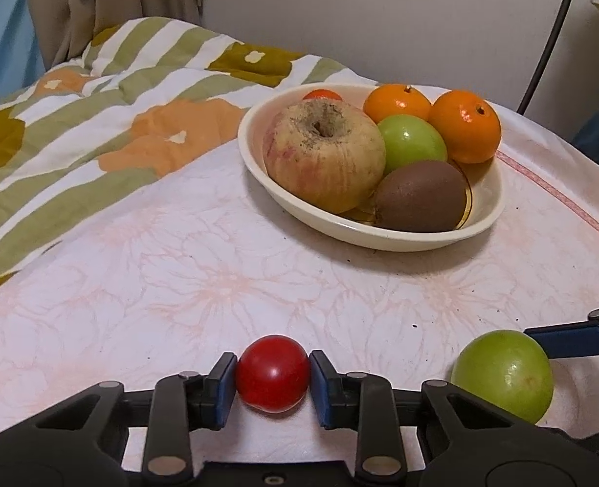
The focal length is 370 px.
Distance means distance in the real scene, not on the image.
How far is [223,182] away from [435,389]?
0.690ft

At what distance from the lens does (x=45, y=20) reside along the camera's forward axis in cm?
78.0

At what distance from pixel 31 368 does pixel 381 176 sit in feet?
0.756

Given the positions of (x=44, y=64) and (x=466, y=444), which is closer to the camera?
(x=466, y=444)

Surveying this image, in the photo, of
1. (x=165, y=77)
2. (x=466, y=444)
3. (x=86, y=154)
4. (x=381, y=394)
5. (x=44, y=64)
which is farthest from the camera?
(x=44, y=64)

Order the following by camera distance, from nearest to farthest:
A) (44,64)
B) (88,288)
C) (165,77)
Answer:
(88,288)
(165,77)
(44,64)

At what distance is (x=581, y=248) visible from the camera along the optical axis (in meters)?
0.257

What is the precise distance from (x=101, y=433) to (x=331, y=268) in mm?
167

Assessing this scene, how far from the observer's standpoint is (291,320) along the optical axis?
19.1 centimetres

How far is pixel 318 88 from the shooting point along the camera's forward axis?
0.315 meters

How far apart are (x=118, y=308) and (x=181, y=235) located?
0.062 meters

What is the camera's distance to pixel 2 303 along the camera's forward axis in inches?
6.98

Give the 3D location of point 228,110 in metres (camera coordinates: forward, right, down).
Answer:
(0.669, -0.134, -0.261)

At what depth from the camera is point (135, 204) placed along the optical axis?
246 millimetres

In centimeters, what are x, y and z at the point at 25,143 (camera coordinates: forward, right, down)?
(54.8, -53.0, -21.5)

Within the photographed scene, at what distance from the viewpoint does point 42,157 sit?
55.0 centimetres

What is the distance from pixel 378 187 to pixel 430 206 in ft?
0.106

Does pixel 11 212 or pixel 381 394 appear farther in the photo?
pixel 11 212

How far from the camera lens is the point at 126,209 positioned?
9.54 inches

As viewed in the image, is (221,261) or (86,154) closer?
(221,261)

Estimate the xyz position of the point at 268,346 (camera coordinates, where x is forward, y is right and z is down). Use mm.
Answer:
(146, -13, 42)

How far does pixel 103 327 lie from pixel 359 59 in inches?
41.96

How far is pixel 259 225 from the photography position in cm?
23.4
